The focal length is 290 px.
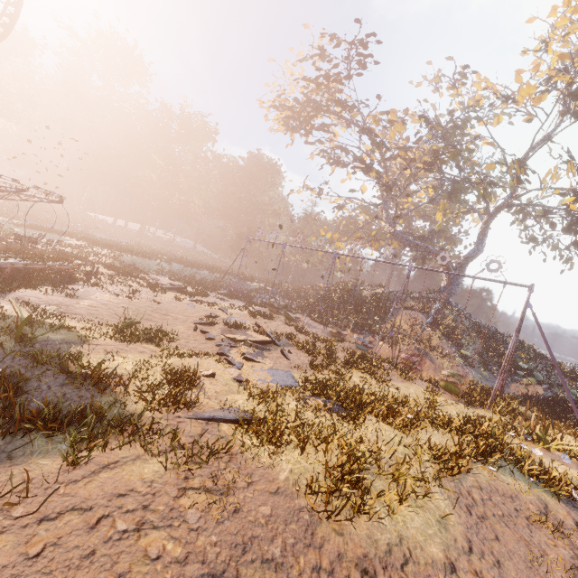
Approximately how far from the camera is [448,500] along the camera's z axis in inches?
215

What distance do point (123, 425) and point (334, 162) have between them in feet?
109

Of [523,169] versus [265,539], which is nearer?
[265,539]

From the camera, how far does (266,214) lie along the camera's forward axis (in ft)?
224

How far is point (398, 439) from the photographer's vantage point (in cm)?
637

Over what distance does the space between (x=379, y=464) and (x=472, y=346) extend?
23393 mm

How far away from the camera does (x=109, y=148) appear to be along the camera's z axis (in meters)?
58.8

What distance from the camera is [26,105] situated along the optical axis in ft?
168

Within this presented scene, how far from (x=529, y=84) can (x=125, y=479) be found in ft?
126

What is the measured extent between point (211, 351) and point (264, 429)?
18.3ft

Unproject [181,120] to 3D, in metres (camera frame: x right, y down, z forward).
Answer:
(-25.60, -40.29, 69.12)

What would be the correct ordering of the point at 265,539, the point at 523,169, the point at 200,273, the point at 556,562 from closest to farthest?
1. the point at 265,539
2. the point at 556,562
3. the point at 523,169
4. the point at 200,273

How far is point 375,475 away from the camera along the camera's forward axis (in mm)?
5191

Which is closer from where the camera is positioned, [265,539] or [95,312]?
[265,539]

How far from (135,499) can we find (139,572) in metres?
0.93

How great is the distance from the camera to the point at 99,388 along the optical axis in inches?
232

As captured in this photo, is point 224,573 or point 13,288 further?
point 13,288

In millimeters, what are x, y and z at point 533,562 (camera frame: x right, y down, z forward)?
(3986, 4457, 4715)

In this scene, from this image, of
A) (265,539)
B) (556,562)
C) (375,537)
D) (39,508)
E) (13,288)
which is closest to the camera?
(39,508)

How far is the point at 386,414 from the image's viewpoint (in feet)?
28.2

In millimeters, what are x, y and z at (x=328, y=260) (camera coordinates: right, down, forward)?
(8258, -5980, 60750)

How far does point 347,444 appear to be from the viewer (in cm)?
547

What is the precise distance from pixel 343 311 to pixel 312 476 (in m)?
24.0
